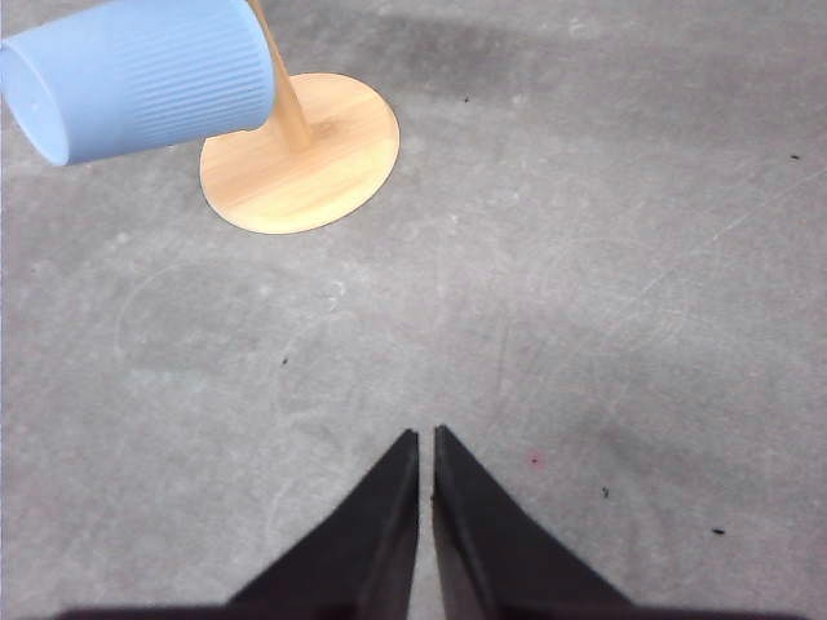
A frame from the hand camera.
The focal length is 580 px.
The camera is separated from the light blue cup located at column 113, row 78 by 263 millimeters.
